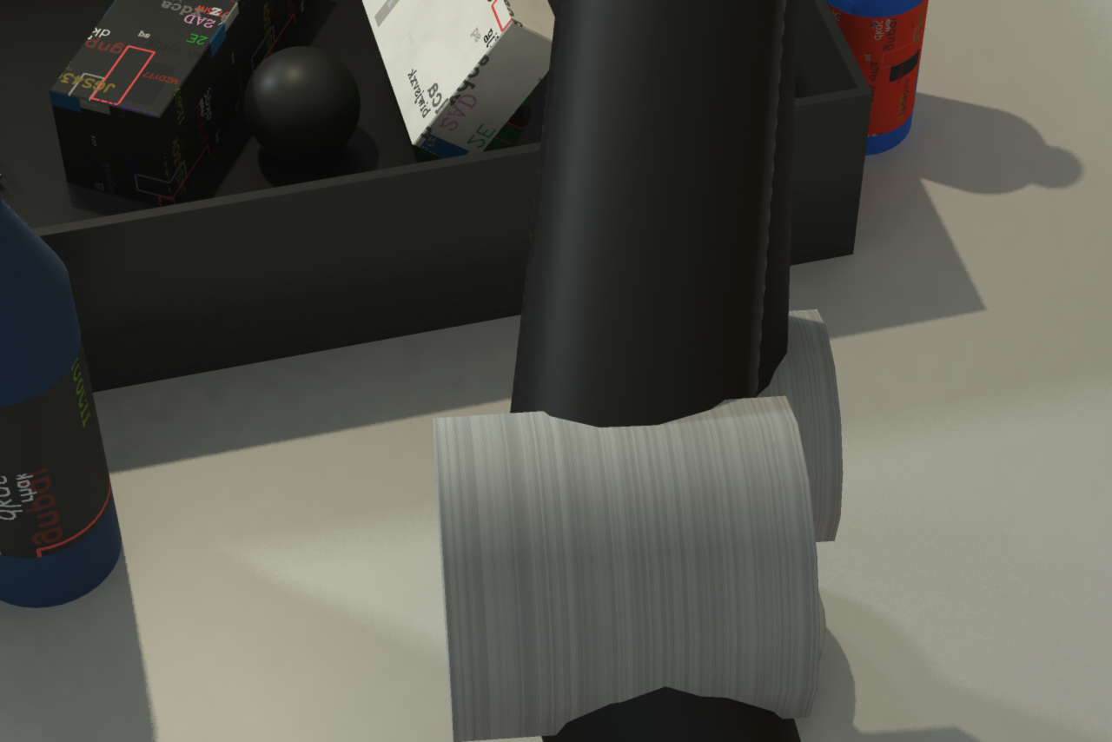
* **d_depth(point (235, 114), point (328, 579)):** 23 centimeters
* **point (238, 351)-point (1049, 13) closer to camera:** Point (238, 351)
* **lens-to-point (828, 246) distance:** 142 centimeters
* **point (314, 302) depth:** 136 centimeters
* **camera depth of point (354, 23):** 156 centimeters
